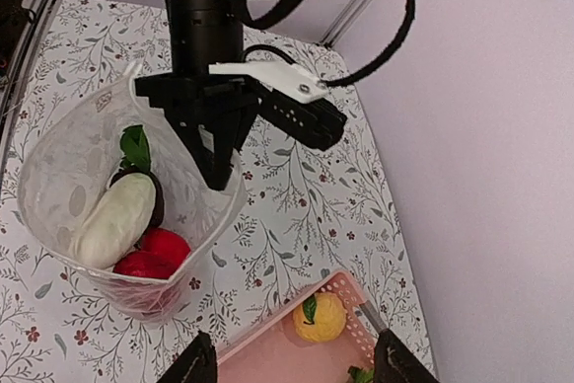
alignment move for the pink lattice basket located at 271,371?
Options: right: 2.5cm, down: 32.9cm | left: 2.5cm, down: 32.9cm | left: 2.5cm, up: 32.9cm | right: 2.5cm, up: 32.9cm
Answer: left: 2.5cm, down: 32.9cm
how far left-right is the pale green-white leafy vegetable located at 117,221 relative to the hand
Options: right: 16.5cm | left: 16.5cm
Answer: left: 16.5cm
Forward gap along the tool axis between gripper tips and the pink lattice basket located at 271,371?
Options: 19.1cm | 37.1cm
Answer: 19.1cm
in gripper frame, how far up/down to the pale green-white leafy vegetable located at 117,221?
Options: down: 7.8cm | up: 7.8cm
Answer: down: 7.8cm
